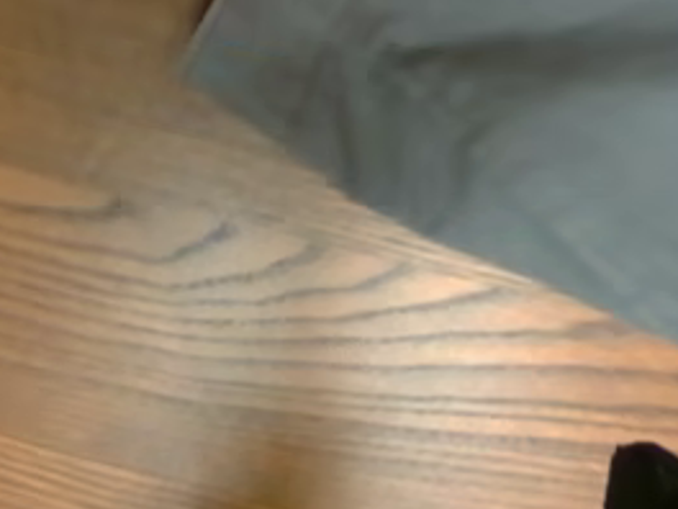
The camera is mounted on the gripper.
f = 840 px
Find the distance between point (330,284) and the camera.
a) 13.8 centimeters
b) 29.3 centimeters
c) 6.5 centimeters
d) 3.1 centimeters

b) 29.3 centimeters

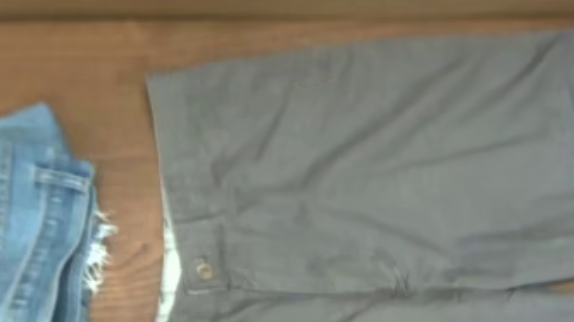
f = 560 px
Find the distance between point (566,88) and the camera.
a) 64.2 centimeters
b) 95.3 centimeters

a) 64.2 centimeters

